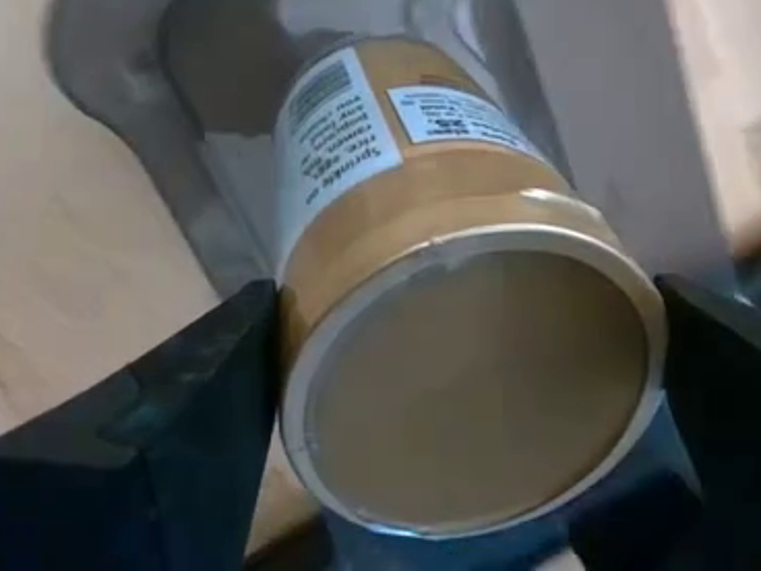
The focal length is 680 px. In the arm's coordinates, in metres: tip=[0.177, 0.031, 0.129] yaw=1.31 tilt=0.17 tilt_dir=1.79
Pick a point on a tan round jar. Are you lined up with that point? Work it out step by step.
Tan round jar: at (474, 319)
Spot straight below the gripper: (466, 317)
Error right in the image ≈ -0.002 m
Error up in the image ≈ 0.008 m
Image right, in the arm's axes = (cos(yaw), sin(yaw)) = (cos(1.31), sin(1.31)) = (0.258, 0.966)
Image up, in the arm's axes = (-sin(yaw), cos(yaw)) = (-0.966, 0.258)
Move = error right * image right + error up * image up = -0.002 * (0.258, 0.966) + 0.008 * (-0.966, 0.258) = (-0.008, 0.000) m
Goal = tip + move = (0.177, 0.031) + (-0.008, 0.000) = (0.169, 0.031) m
Length of the move = sqrt((-0.008)^2 + 0.000^2) = 0.008 m
Lined up (within 0.02 m)? 0.008 < 0.02, so yes
